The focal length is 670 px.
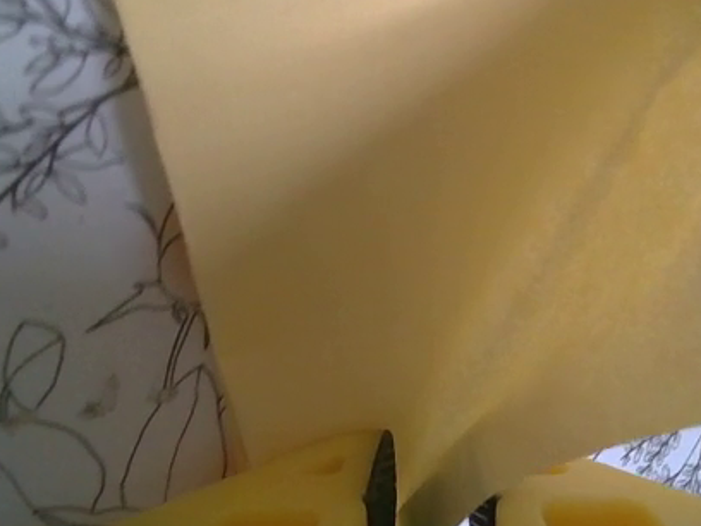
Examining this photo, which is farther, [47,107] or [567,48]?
[567,48]

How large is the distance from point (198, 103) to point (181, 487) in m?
0.05

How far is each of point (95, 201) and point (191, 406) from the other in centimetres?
2.8

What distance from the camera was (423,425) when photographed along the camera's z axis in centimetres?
9.3

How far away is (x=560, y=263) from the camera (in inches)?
3.88

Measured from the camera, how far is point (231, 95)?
80 mm

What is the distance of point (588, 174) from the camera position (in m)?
0.10

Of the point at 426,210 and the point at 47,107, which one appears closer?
the point at 47,107

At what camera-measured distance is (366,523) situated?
0.236 ft

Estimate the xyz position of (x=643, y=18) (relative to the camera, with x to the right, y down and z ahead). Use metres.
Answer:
(0.049, -0.041, 0.105)

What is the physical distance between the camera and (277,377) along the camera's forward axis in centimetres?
9.2

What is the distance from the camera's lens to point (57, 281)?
76 millimetres

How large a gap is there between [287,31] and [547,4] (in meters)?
0.04

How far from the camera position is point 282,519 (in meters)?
0.07

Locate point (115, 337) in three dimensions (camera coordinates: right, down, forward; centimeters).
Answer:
(-2.7, 0.8, 8.1)

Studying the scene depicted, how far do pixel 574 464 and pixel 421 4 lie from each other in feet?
0.20

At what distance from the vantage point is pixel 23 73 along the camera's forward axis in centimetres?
7.0

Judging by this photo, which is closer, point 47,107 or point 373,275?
point 47,107

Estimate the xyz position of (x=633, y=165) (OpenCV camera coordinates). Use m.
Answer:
(0.045, -0.015, 0.101)

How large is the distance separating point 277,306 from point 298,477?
0.071ft

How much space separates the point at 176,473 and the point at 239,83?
49 mm
